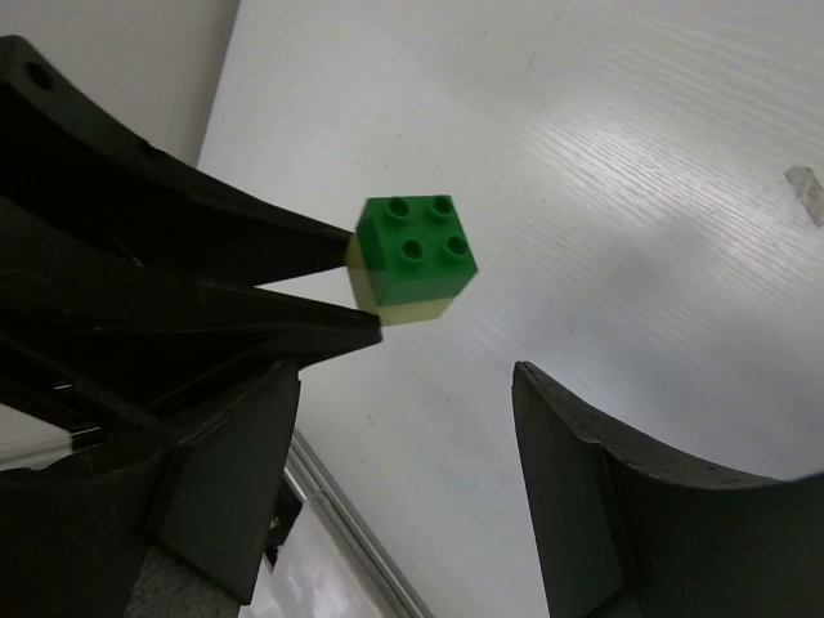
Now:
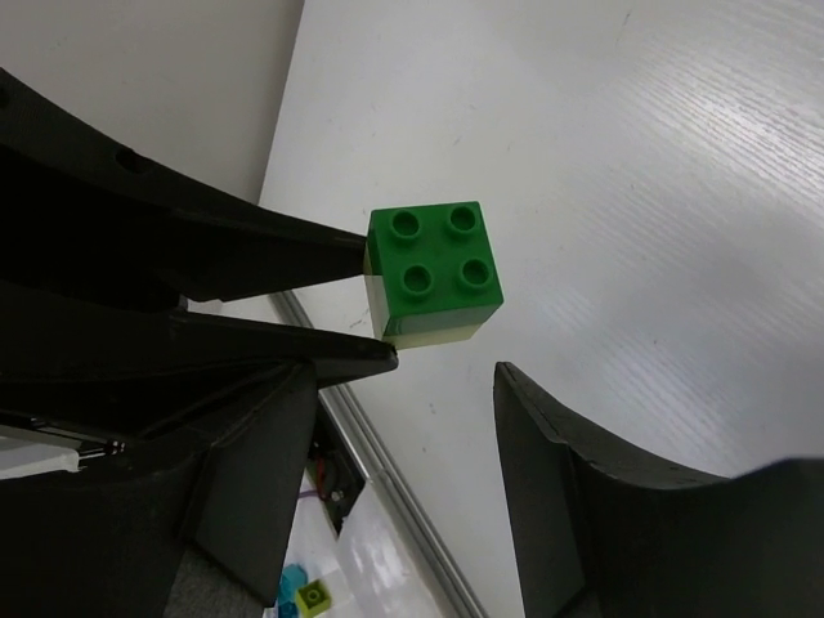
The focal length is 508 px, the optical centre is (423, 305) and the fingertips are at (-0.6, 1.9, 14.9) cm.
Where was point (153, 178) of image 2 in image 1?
[169, 166]
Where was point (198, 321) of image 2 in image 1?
[223, 287]
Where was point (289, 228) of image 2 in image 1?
[285, 219]
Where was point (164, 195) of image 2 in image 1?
[177, 179]
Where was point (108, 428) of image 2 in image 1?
[123, 395]
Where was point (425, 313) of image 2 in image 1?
[416, 280]
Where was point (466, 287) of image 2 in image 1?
[450, 257]
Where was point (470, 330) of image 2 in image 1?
[443, 304]
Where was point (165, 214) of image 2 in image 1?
[181, 198]
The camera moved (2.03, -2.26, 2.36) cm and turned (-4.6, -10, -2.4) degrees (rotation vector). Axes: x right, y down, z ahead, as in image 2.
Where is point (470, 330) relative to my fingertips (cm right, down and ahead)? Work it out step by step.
Match in image 1: (443, 304)
Lens distortion: small
With the camera's turn undone = (443, 304) rotated by (4.6, 10, 2.4) degrees = (534, 265)
Parallax in y = 265 - 330 = -65 px
Pixels from centre = 265 - 305 = -40 px
Depth = (focal length * move down - pixels from centre * move ahead) / parallax = (508 * (-2.26) - (-40) * 2.36) / (-65) = (-1148.08 - (-94.4)) / (-65) = -1053.68 / (-65) = 16.2 cm
Right of the camera = (x - centre x) * depth / focal length = (470 - 423) * 16.2 / 508 = 1.5 cm
Down from the camera = (y - centre y) * depth / focal length = (330 - 305) * 16.2 / 508 = 0.8 cm
Offset = (right, down, depth) - fingertips = (1.5, 0.8, 16.2) - (-0.6, 1.9, 14.9) = (2.1, -1.1, 1.3) cm
Would closing now pinch that exact spot? no
